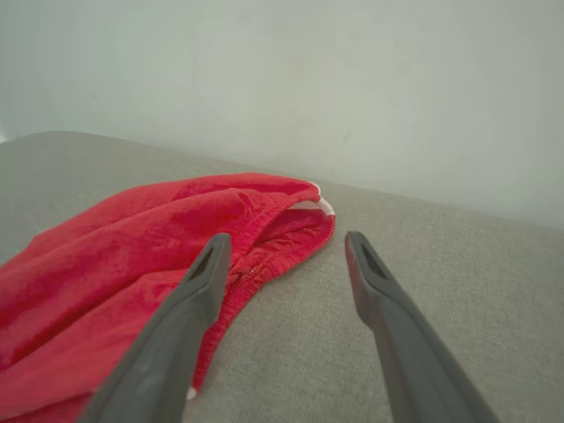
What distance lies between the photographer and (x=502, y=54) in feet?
1.100

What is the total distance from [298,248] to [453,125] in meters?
0.303

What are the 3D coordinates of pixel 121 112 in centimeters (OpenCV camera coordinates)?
(-33.6, -20.8, 63.9)

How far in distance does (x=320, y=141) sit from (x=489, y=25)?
0.258 meters

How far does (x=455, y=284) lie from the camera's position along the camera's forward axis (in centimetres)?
22.2

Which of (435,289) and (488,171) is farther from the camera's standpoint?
(488,171)

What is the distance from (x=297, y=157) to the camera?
52.2 cm

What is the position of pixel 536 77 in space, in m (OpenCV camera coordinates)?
(0.306, -0.162, 0.331)

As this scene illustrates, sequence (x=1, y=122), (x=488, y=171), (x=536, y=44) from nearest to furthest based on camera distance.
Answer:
(x=536, y=44), (x=488, y=171), (x=1, y=122)

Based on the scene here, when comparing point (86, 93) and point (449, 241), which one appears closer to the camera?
point (449, 241)

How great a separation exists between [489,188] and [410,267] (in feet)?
0.902

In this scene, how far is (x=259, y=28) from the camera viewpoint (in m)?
0.440

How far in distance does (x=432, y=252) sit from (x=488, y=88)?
25.3 cm

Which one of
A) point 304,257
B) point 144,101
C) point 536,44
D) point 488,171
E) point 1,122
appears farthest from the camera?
point 1,122

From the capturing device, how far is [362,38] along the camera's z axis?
39.1 centimetres

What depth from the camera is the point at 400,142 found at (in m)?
0.436

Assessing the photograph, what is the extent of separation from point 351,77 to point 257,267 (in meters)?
0.324

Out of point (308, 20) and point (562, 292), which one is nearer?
point (562, 292)

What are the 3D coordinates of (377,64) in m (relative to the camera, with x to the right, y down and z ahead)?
(0.131, -0.199, 0.399)

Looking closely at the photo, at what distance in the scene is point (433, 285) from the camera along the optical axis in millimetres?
222

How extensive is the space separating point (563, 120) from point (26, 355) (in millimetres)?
573

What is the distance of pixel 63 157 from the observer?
1.640ft

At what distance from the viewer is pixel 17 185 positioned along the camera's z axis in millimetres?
413
